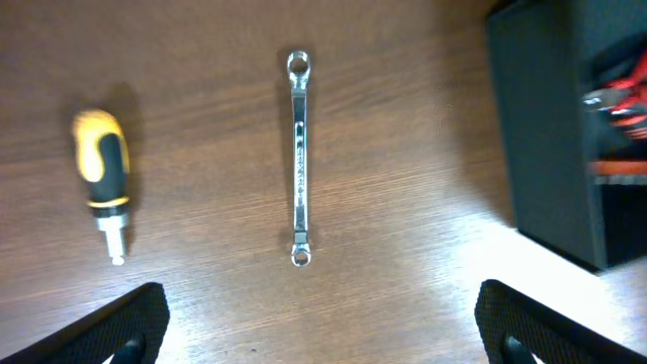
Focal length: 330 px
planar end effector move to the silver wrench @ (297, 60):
0.8 in left, then 1.8 in up
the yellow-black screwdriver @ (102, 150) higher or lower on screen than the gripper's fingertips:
higher
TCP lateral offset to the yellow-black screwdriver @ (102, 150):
5.9 in left
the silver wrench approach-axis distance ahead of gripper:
7.5 in
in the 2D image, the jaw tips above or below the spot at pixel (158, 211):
below
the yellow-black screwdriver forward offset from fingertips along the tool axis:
5.4 in
